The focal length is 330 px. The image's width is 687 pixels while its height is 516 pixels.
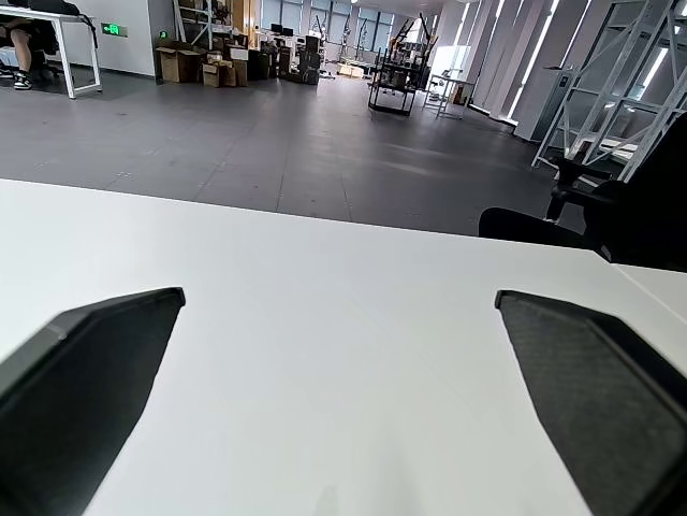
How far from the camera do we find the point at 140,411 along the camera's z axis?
80mm

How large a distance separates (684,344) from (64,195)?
65.8 centimetres

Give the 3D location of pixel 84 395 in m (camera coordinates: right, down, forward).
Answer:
(-0.048, 0.022, 0.061)

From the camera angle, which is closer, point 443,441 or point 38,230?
point 443,441

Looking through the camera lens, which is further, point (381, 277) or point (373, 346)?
point (381, 277)

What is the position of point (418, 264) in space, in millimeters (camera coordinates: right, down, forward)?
(82, -13, 357)

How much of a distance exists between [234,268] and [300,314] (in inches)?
3.21

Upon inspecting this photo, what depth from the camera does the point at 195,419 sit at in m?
0.174

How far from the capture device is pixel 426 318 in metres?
0.282

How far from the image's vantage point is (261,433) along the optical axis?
0.174 metres

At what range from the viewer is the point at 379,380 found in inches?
8.59

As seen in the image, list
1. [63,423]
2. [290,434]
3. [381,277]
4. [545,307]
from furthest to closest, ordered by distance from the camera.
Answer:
1. [381,277]
2. [290,434]
3. [545,307]
4. [63,423]

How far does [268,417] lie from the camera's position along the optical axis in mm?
183

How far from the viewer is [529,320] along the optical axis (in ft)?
0.275

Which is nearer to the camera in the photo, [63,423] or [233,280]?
[63,423]

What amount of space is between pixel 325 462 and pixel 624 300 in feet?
1.322

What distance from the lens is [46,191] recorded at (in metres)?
0.340

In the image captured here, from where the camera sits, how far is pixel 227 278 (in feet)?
0.914

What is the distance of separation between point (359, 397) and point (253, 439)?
66mm

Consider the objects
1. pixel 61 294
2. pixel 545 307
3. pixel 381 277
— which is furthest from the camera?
pixel 381 277

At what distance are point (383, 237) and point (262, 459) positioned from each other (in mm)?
286

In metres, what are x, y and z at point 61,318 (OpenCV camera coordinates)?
(-0.055, 0.008, 0.063)

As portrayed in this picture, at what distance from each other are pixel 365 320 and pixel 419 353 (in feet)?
0.160
